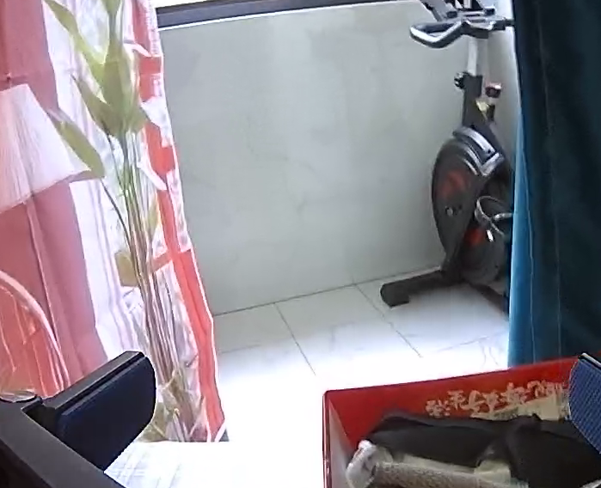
Question: Given the red box at (x=441, y=386) and the exercise bike at (x=466, y=160), return the one closer to the camera.
Answer: The red box

Question: Given the point at (x=485, y=21) and the point at (x=70, y=58), return the one closer to the camera.
Answer: The point at (x=70, y=58)

Question: Given the point at (x=237, y=147) and the point at (x=548, y=100), return the one closer to the camera.
Answer: The point at (x=548, y=100)

Question: Given the point at (x=322, y=197) and the point at (x=108, y=125), return the one closer to the camera.
Answer: The point at (x=108, y=125)

Question: What distance separates the red box at (x=441, y=386) from the exercise bike at (x=466, y=160)?
Answer: 1.45 m

Question: How far apart, point to point, are the point at (x=70, y=58) and the point at (x=548, y=100)?
Answer: 0.58 m

